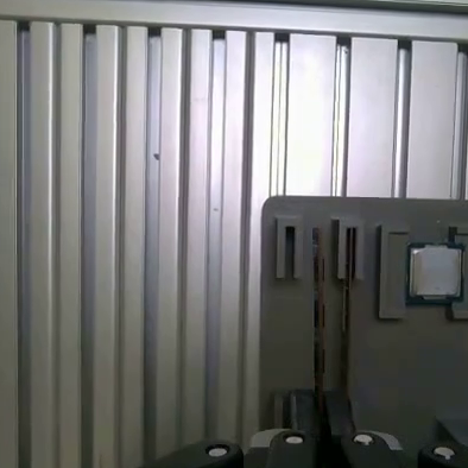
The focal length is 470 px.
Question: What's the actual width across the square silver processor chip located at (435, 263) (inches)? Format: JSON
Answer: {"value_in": 1.3}

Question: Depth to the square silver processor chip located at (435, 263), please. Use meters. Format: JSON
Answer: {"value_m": 0.286}

